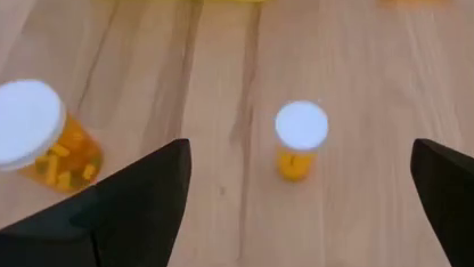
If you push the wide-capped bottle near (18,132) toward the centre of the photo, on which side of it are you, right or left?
left
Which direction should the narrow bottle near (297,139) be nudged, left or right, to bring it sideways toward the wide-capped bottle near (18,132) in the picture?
left
